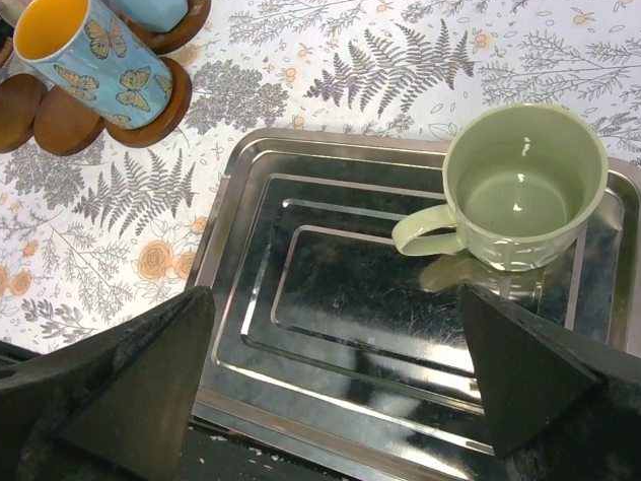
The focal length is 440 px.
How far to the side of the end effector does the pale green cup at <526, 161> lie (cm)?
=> Right 13.4 centimeters
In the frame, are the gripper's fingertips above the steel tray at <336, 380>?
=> Yes
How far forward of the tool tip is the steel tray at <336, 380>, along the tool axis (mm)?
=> 53 millimeters
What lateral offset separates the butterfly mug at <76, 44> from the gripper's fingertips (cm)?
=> Left 21.6 centimeters
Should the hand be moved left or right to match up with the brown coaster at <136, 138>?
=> Left
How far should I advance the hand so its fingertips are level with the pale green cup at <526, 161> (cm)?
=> 16.1 centimeters
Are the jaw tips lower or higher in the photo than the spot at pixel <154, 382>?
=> Higher
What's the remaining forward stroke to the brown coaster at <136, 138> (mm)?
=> 302 millimeters
